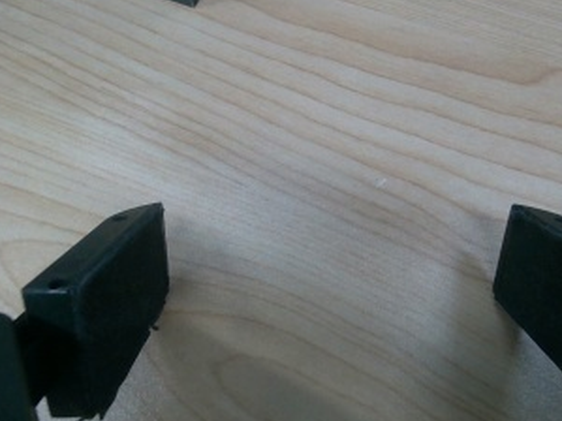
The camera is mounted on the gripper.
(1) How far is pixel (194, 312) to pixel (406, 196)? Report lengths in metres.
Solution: Around 0.064 metres.
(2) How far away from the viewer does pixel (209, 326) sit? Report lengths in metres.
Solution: Around 0.098 metres.
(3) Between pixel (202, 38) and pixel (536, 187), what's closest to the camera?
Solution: Pixel (536, 187).
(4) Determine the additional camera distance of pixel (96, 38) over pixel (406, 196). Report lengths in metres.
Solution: Around 0.033 metres.
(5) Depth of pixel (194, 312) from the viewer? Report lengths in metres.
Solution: Around 0.100 metres.
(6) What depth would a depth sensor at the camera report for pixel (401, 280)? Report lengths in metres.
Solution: Around 0.102 metres.
